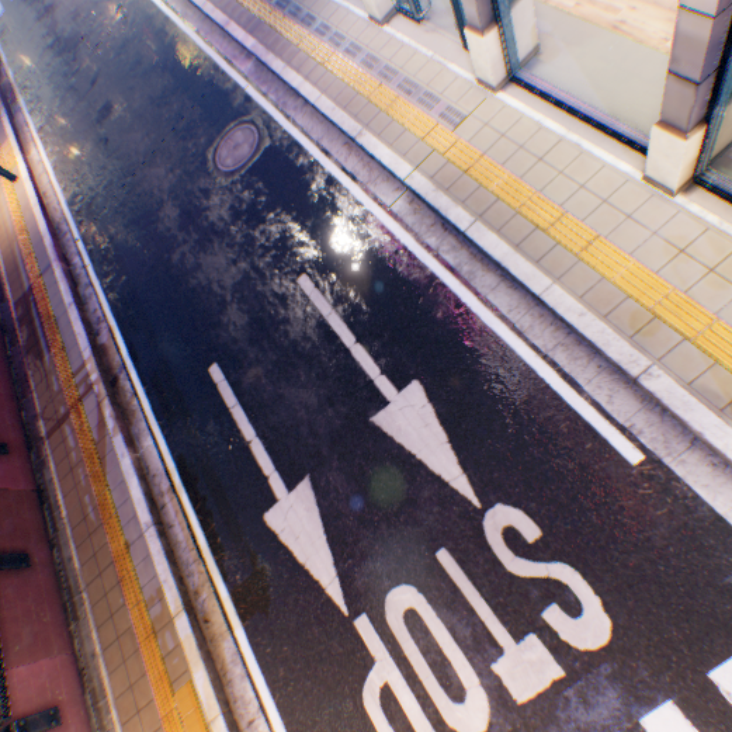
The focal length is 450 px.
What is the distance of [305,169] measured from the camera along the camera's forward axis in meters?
7.97

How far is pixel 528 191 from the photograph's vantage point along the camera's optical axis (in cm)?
570

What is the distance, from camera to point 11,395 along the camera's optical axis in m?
9.35

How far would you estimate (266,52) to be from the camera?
914cm

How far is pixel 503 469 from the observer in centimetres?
505

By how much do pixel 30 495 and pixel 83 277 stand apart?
4.78m

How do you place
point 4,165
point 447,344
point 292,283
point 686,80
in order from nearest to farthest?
point 686,80
point 447,344
point 292,283
point 4,165

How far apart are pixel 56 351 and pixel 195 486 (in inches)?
195

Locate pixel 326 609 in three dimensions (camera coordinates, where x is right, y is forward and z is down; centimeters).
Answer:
(-48, 548, 301)

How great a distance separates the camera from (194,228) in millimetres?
8880

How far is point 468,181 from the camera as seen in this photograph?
6.14 meters

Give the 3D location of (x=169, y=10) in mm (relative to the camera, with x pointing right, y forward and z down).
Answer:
(-5114, 12036, -9234)

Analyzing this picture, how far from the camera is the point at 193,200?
9167 mm

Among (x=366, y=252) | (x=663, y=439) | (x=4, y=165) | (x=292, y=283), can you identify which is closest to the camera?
(x=663, y=439)

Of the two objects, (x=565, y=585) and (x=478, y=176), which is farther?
(x=478, y=176)

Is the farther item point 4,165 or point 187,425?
point 4,165

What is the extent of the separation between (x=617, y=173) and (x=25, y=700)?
9983 millimetres

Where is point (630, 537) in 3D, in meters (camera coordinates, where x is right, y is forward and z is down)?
(2.60, 4.35, 1.69)

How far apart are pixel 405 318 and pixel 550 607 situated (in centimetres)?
379

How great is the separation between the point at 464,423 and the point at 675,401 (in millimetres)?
2136

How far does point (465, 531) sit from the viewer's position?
5.03 meters

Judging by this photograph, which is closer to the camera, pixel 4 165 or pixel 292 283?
pixel 292 283

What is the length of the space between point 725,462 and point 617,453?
89cm
